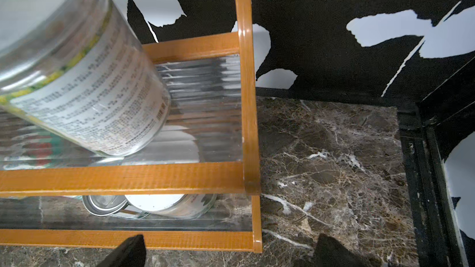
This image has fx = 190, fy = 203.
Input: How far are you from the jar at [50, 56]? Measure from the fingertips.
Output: 11.2 cm
